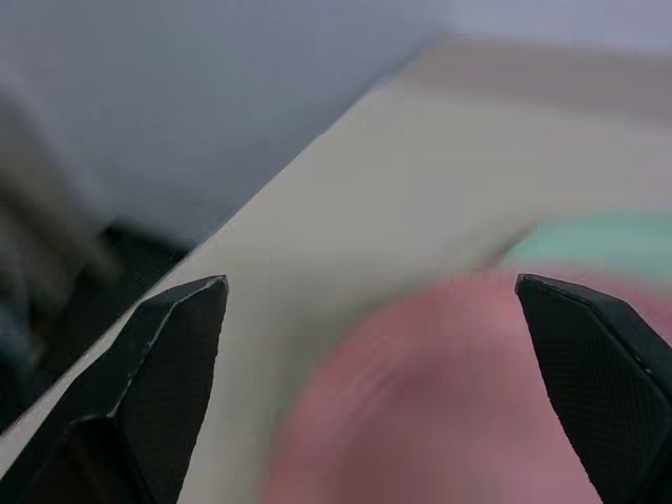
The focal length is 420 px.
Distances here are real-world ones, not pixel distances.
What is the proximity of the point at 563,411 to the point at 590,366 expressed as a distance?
1.5 centimetres

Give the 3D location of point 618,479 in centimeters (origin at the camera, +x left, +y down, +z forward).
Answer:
(-4.5, 3.6, 6.5)

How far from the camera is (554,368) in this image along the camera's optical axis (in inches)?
3.40

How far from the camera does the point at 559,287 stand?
8.7cm

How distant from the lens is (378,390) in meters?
0.194

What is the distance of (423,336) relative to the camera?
0.212 metres

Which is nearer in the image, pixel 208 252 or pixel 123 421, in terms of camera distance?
pixel 123 421

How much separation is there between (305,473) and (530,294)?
0.402ft

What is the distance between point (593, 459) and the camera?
72 millimetres

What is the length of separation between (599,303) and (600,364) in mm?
11

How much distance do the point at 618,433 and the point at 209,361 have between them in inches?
3.00

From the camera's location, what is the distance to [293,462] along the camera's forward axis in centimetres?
17.1

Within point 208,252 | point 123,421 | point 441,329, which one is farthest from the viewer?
point 208,252

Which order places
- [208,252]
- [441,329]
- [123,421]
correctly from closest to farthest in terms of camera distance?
[123,421]
[441,329]
[208,252]

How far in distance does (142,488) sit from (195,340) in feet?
0.089

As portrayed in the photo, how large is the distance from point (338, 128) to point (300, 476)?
0.337 meters

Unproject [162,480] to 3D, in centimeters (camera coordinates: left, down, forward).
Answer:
(2.8, 3.6, 6.5)

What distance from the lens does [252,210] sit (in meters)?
0.322

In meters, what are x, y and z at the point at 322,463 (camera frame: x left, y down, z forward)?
(0.006, 0.088, 0.171)

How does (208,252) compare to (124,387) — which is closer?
(124,387)

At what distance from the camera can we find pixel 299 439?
178 millimetres

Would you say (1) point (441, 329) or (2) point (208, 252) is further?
(2) point (208, 252)

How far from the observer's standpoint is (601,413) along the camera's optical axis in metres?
0.071
